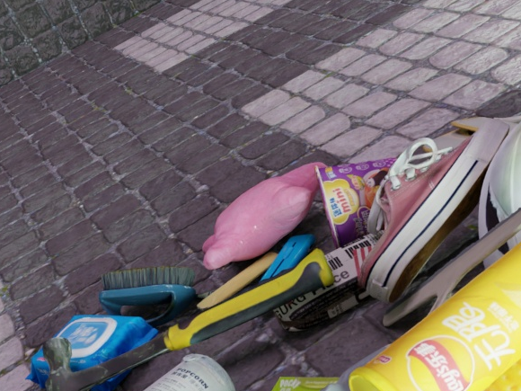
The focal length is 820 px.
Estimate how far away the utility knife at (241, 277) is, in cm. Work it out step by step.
Opposite edges: (200, 309), (277, 254)
True size parallel to the image plane ≈ 11.2 cm
Size in the image = sqrt((277 - 200)^2 + (309 - 254)^2) = 95 px
Depth = focal length * true size / size in the image = 820 * 11.2 / 95 = 96.7 cm
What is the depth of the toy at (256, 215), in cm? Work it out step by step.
Opposite edges: (203, 266), (325, 164)
True size parallel to the image plane ≈ 20.0 cm
Size in the image = sqrt((325 - 203)^2 + (266 - 164)^2) = 159 px
Depth = focal length * true size / size in the image = 820 * 20.0 / 159 = 103.1 cm
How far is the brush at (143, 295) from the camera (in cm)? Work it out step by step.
Opposite edges: (99, 301), (198, 294)
True size parallel to the image plane ≈ 12.0 cm
Size in the image = sqrt((198 - 99)^2 + (301 - 294)^2) = 99 px
Depth = focal length * true size / size in the image = 820 * 12.0 / 99 = 99.4 cm
